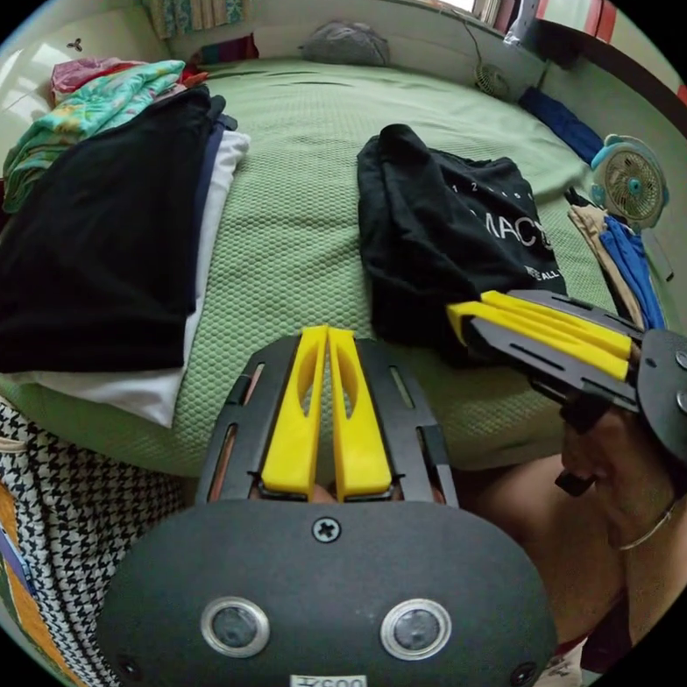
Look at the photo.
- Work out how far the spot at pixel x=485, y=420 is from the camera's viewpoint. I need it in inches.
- Approximately 8.4 inches.
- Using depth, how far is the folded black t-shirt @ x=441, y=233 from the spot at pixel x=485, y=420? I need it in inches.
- Approximately 7.8 inches.
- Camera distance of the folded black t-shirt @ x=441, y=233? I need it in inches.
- Approximately 9.3 inches.
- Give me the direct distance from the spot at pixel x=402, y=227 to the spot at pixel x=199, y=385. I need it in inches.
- Approximately 9.7 inches.
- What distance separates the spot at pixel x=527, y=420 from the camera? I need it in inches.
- Approximately 8.6 inches.
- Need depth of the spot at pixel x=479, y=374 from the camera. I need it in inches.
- Approximately 8.6 inches.
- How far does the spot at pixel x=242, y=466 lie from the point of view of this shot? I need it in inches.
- Approximately 2.5 inches.
